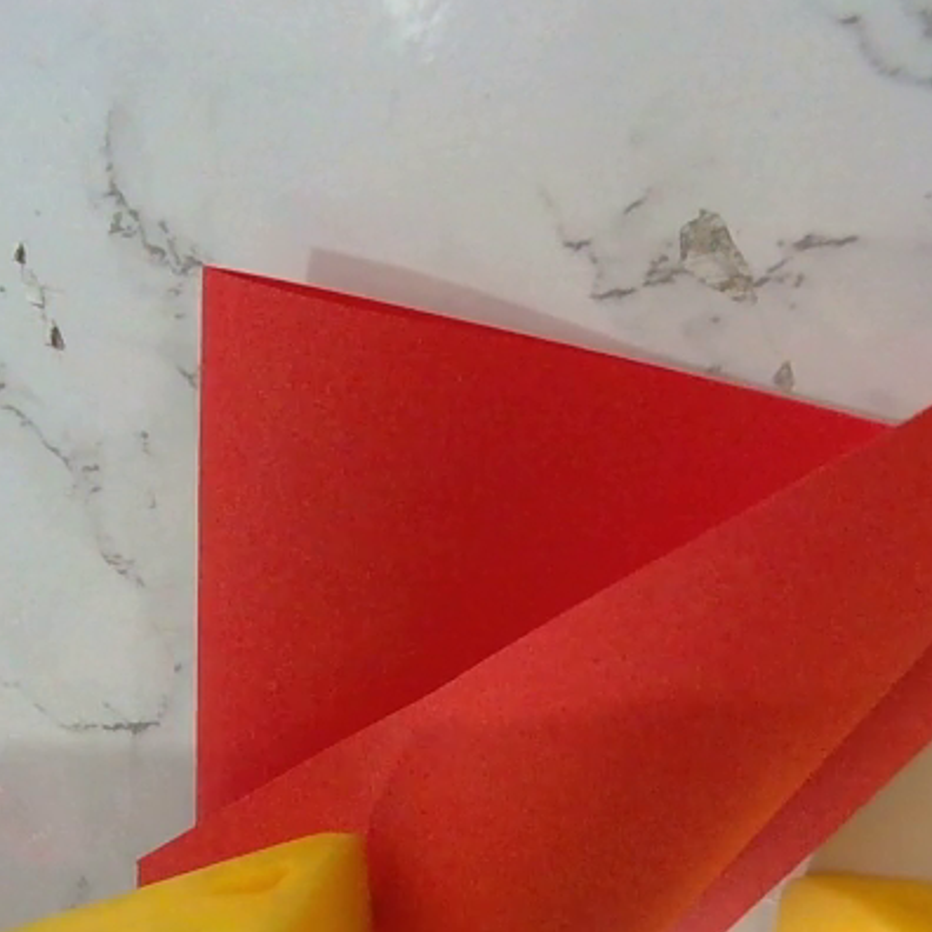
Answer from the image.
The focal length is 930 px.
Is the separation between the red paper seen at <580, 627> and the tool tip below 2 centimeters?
no

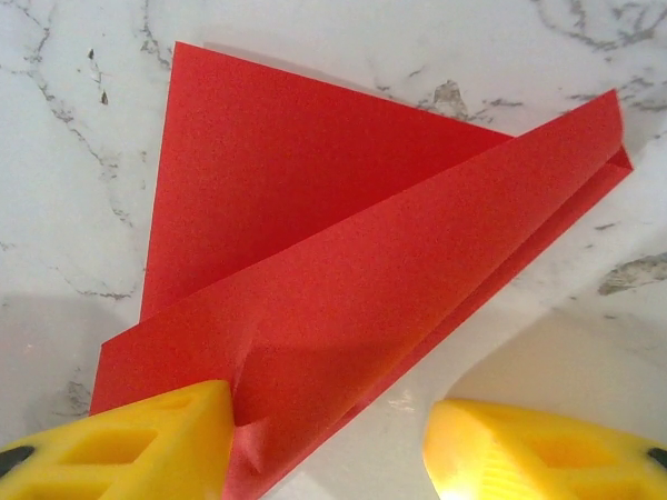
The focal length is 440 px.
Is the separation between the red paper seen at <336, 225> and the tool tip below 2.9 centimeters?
no

